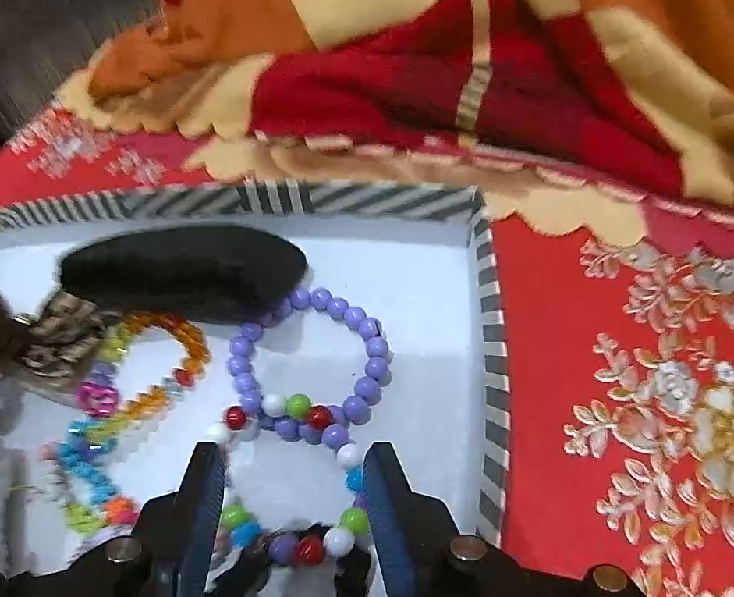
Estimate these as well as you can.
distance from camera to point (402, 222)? 22.3 cm.
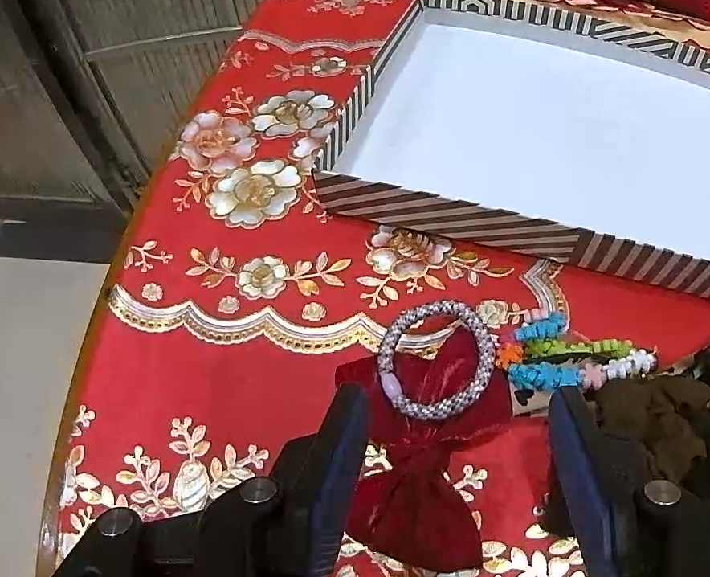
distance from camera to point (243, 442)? 23.4 cm.
